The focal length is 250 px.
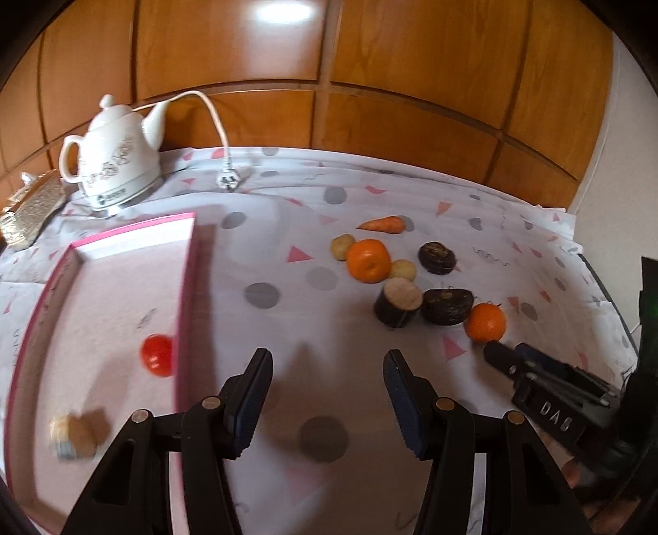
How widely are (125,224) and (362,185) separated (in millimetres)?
353

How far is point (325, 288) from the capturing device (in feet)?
0.72

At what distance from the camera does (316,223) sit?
0.945ft

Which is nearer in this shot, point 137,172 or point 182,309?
point 182,309

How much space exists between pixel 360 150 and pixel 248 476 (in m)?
0.49

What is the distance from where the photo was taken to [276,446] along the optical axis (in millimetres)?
124

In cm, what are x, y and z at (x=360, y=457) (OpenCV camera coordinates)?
(2.1, 10.2, 12.5)

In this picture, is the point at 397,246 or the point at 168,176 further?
the point at 168,176

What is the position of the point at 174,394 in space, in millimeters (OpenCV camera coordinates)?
(-79, 57, 106)

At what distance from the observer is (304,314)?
19.5 centimetres

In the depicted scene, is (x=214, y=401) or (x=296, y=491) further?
(x=296, y=491)

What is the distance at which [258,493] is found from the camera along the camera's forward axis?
0.10 metres

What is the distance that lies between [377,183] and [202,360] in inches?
14.26

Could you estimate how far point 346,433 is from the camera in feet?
0.44

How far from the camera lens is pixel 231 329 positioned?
0.17 m

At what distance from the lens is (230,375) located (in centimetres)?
15.1

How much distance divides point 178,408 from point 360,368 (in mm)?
120

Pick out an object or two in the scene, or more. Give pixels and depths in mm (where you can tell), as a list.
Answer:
- pink-rimmed tray [187, 270]: 178 mm
- white kettle [111, 160]
- red tomato [156, 354]: 128 mm
- gold tissue box [31, 210]
